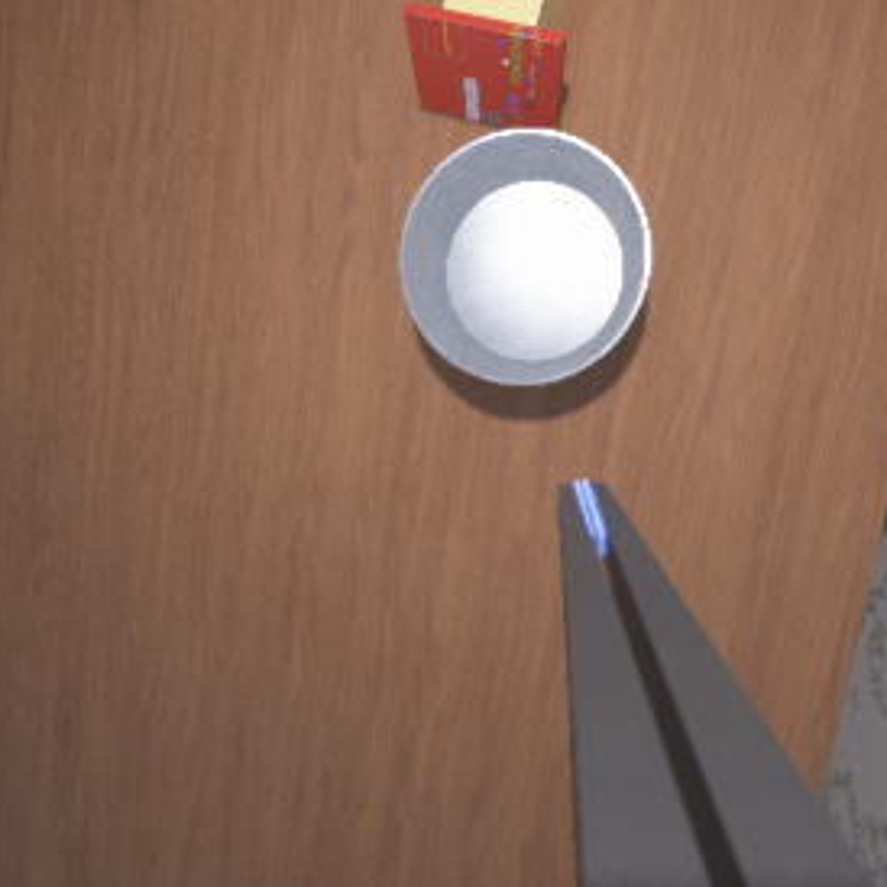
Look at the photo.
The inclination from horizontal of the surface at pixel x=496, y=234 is 0°.
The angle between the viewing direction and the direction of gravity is 18°.
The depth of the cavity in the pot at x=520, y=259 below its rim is 0.081 m.
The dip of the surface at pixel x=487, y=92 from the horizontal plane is 62°.
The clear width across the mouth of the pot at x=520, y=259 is 0.177 m.
